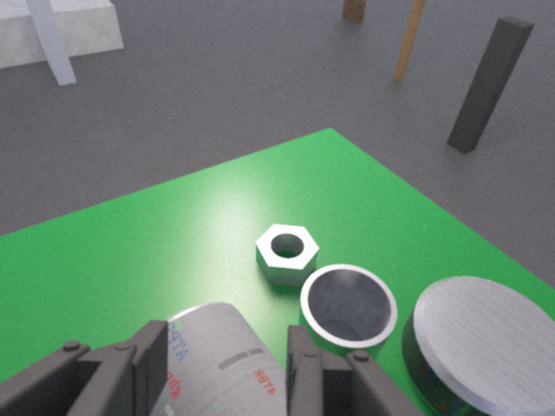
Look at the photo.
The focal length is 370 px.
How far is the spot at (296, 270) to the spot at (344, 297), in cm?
4.2 centimetres
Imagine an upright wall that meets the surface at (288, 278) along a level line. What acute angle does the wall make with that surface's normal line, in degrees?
90°
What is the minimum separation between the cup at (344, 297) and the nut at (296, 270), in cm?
2.9 centimetres
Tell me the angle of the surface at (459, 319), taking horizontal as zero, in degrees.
0°
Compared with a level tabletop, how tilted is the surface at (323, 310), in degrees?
88°
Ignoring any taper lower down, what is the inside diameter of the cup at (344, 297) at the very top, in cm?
4.2 centimetres
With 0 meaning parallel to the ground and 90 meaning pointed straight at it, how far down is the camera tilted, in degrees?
43°
